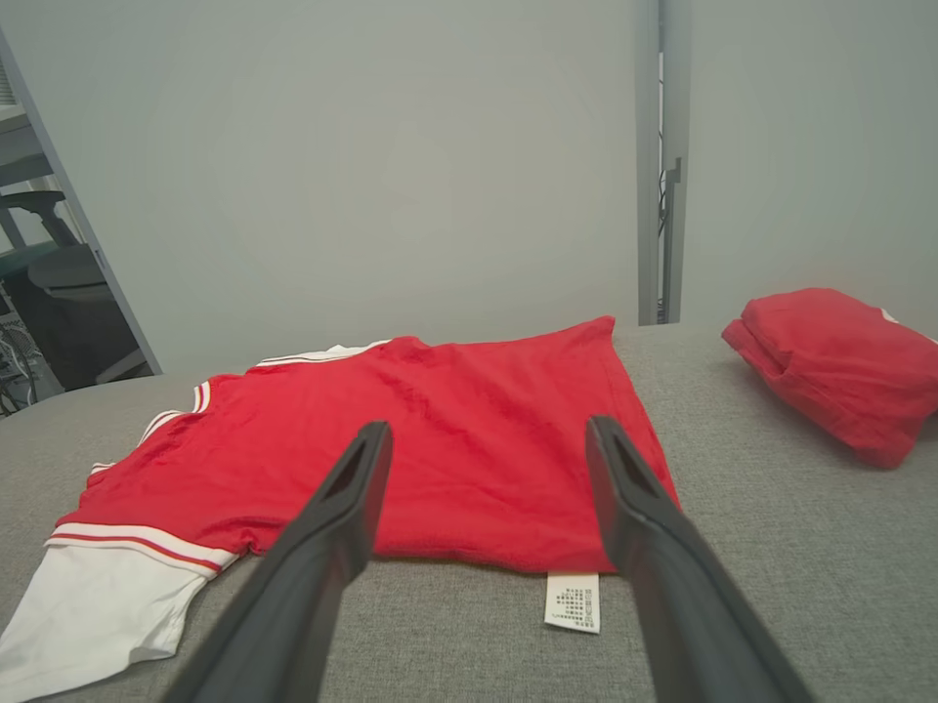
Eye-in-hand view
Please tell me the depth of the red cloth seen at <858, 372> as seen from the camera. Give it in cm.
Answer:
27.7
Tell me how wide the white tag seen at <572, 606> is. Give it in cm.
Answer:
2.5
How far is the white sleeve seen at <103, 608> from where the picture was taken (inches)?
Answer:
10.4
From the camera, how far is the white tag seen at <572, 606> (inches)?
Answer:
8.9
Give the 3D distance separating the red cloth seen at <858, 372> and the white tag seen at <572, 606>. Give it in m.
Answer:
0.212
